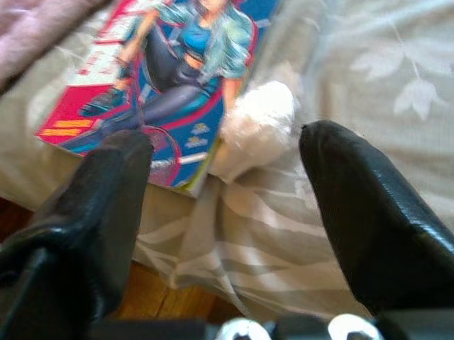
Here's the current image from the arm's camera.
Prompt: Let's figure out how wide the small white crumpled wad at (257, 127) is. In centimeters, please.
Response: Roughly 4.6 cm.

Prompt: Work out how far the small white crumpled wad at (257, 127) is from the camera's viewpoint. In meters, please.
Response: Around 0.167 m.

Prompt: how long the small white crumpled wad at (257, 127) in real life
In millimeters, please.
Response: Best guess, 72 mm.

